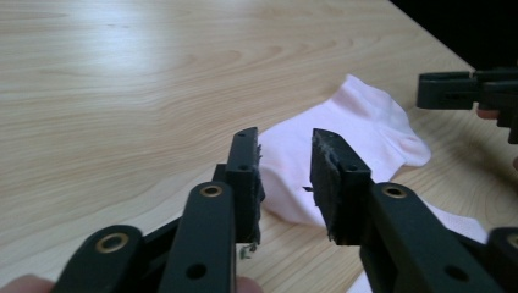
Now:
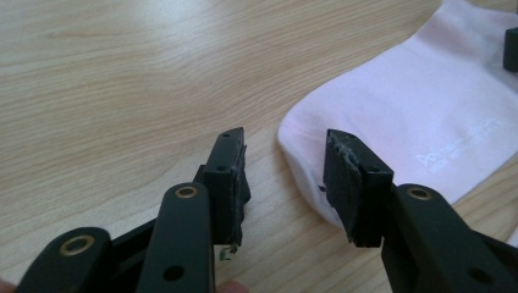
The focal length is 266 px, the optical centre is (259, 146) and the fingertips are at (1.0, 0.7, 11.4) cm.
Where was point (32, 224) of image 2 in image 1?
[29, 228]
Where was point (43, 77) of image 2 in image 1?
[38, 105]
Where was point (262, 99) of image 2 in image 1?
[225, 137]
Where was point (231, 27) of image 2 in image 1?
[200, 81]
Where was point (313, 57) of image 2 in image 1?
[262, 109]
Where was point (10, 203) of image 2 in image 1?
[8, 210]
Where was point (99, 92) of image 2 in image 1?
[90, 121]
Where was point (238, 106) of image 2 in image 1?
[207, 141]
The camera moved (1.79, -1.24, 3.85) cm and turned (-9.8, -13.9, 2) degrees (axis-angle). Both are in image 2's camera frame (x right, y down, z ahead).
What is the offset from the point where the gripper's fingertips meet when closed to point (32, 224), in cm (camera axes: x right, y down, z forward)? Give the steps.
In image 1: (29, 228)
Lens distortion: small
With the camera's turn undone = (29, 228) rotated by (9.8, 13.9, -2) degrees = (131, 177)
Shift in x = 131 − 32 = 99 px
Pixels from centre = 131 − 259 = -128 px
Depth = (focal length × move right − pixels from centre × move ahead) ÷ shift = (266 × 1.79 − (-128) × 3.85) ÷ 99 = (476.14 − (-492.8)) ÷ 99 = 968.94 ÷ 99 = 9.8 cm
Right of the camera = (x − centre x) × depth ÷ focal length = (32 − 259) × 9.8 ÷ 266 = -8.4 cm
Down from the camera = (y − centre y) × depth ÷ focal length = (224 − 146) × 9.8 ÷ 266 = 2.9 cm
Offset = (right, down, depth) − fingertips = (-8.4, 2.9, 9.8) − (1.0, 0.7, 11.4) = (-9.4, 2.2, -1.6) cm
If I closed now, would that point be between the fingertips? no
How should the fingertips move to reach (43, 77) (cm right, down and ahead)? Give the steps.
In image 1: (38, 105)
Lens distortion: small
With the camera's turn undone = (38, 105) rotated by (9.8, 13.9, -2) degrees = (123, 72)
Shift in x = 123 − 43 = 80 px
Pixels from centre = 123 − 259 = -136 px
Depth = (focal length × move right − pixels from centre × move ahead) ÷ shift = (266 × 1.79 − (-136) × 3.85) ÷ 80 = (476.14 − (-523.6)) ÷ 80 = 999.74 ÷ 80 = 12.5 cm
Right of the camera ≈ -10.3 cm
Down from the camera ≈ -3.3 cm
Offset = (right, down, depth) − fingertips = (-10.3, -3.3, 12.5) − (1.0, 0.7, 11.4) = (-11.3, -4.0, 1.1) cm
If I closed now, would that point be between the fingertips? no
